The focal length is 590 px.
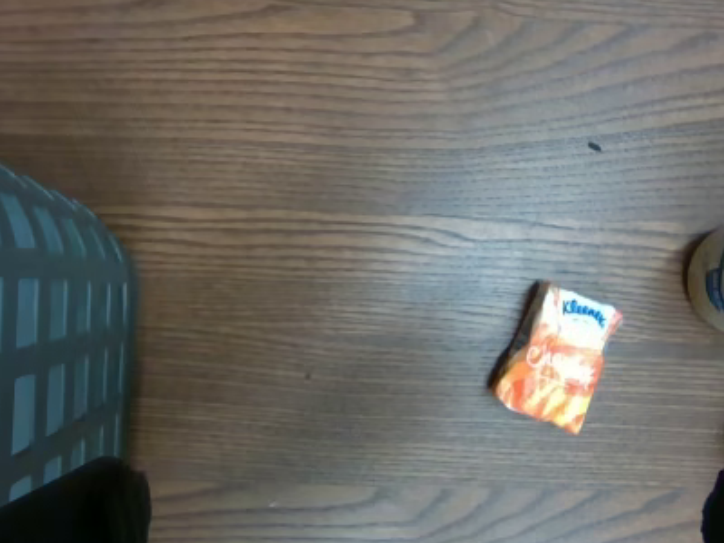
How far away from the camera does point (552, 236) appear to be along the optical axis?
34.6cm

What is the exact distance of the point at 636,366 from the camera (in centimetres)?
34.2

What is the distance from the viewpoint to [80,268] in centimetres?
26.2

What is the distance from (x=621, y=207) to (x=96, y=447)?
12.37 inches

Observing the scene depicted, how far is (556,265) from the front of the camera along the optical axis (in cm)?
34.6

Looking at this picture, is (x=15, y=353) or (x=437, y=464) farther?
(x=437, y=464)

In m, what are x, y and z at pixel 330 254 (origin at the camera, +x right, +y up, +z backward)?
(-0.018, 0.010, -0.355)

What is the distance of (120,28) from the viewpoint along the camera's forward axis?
36.5 centimetres

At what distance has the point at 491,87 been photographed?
35.0 centimetres

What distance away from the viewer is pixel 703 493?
1.110ft

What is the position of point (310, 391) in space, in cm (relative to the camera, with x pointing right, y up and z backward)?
(-3.0, -7.2, -35.4)

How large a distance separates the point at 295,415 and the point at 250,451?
0.035 m

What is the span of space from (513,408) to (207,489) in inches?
7.39

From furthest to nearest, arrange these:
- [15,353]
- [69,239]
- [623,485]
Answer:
[623,485] > [69,239] > [15,353]

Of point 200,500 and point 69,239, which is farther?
point 200,500

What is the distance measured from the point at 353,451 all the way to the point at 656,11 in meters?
0.324

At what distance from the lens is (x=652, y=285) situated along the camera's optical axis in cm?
34.2

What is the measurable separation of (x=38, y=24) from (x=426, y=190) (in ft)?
0.814

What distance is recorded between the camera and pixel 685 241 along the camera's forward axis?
341mm

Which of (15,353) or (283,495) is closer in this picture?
(15,353)

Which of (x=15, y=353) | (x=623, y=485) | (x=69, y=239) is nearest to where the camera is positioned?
(x=15, y=353)

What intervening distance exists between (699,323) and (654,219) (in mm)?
70

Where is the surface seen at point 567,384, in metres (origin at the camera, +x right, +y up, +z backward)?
(0.114, -0.063, -0.315)
